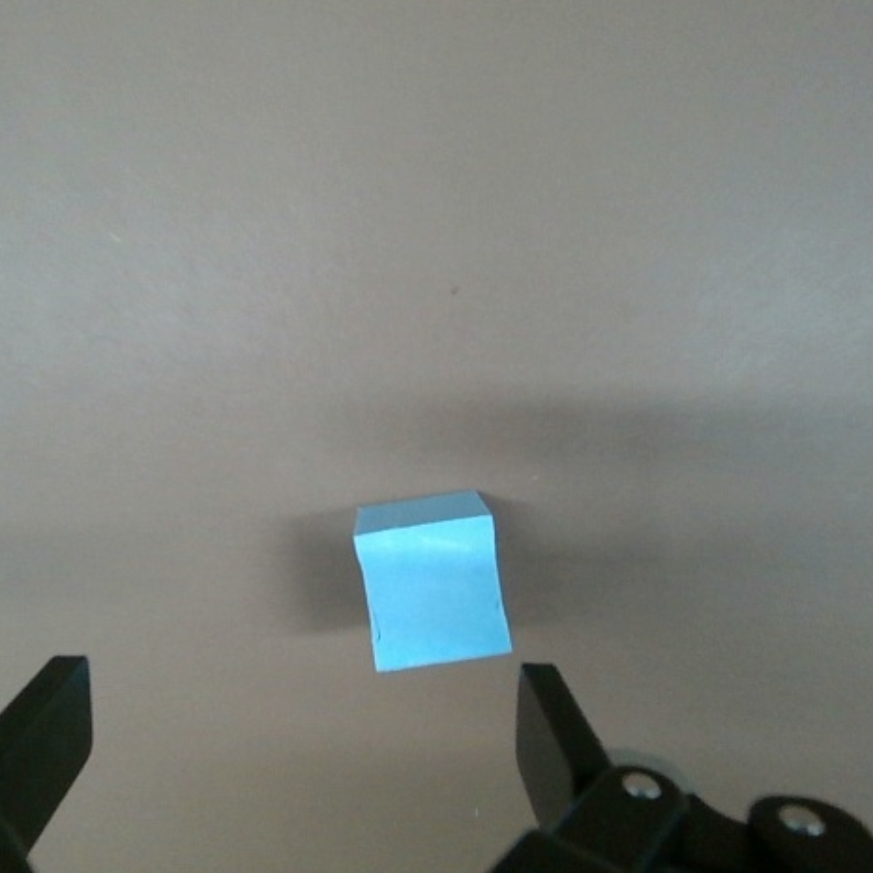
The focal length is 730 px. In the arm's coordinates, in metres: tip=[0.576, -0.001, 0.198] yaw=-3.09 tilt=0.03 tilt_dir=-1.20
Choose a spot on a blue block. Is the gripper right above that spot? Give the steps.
Blue block: at (426, 549)
Going straight down, the gripper lands at: (334, 531)
Gap right in the image ≈ 0.041 m
Gap up in the image ≈ 0.002 m
Image right, in the arm's axes = (cos(yaw), sin(yaw)) = (cos(-3.09), sin(-3.09)) = (-0.999, -0.052)
Image up, in the arm's axes = (-sin(yaw), cos(yaw)) = (0.052, -0.999)
Move = gap right · image right + gap up · image up = 0.041 · (-0.999, -0.052) + 0.002 · (0.052, -0.999) = (-0.041, -0.004) m
New position = tip + move = (0.576, -0.001) + (-0.041, -0.004) = (0.535, -0.005) m
Distance to move = √((-0.041)² + (-0.004)²) = 0.041 m
Lined up (within 0.02 m)? 0.041 ≥ 0.02, so no
